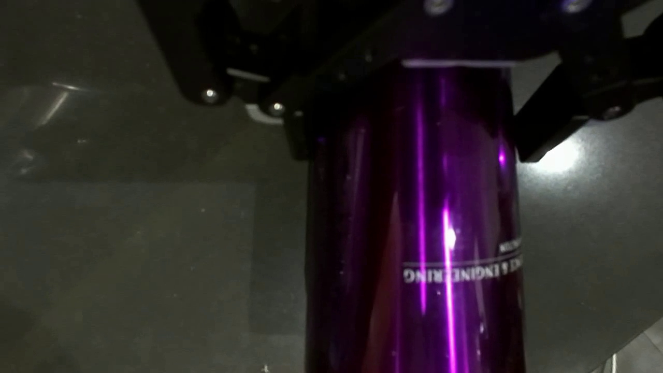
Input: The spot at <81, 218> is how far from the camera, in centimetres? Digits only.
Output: 19.0
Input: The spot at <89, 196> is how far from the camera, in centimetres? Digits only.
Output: 18.5
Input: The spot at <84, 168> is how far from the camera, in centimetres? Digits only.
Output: 17.9
